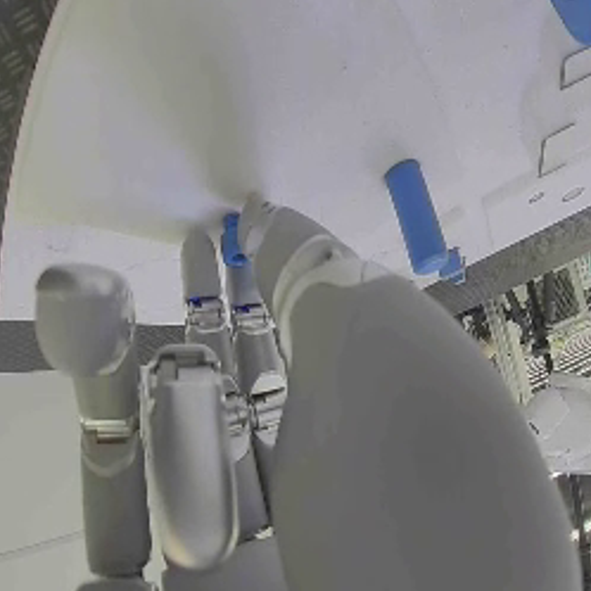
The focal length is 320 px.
I want to know how far the small blue peg @ [231, 240] is from the camera. In centimetres, please. Just the number. -> 12.9
Which is nearest the camera out of point [589, 566] and point [354, 200]? -> point [354, 200]
How far would I have to move to get from point [354, 200] to the small blue peg @ [231, 240] in a straight line, in centimetres? Just the number. -> 6.9
Range to point [416, 112], in centimetres? Just the number. -> 11.5
I'd like the distance from the camera to point [513, 145]. In centimetres, please. Just the number. -> 14.0
